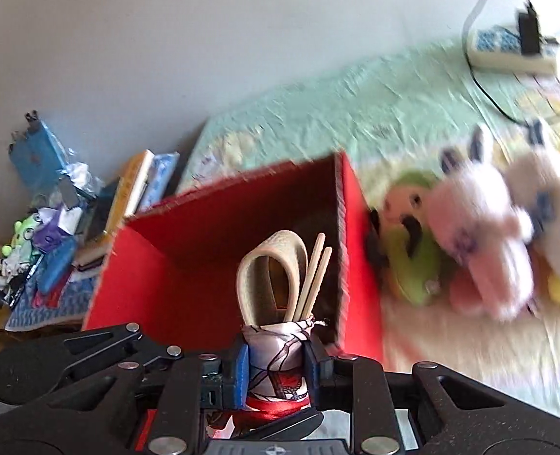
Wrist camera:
Q: I'd like to know how much farther the surface at (x=268, y=78) is than the surface at (x=171, y=248) from where the camera is.
A: Roughly 23.9 centimetres
Q: I'd like to know how much farther the surface at (x=87, y=175) is than the surface at (x=450, y=135) from where the camera is.
A: Roughly 45.3 centimetres
Q: I'd like to know how much farther the surface at (x=177, y=109) is than the surface at (x=94, y=13) from where the camera is.
A: Roughly 19.8 centimetres
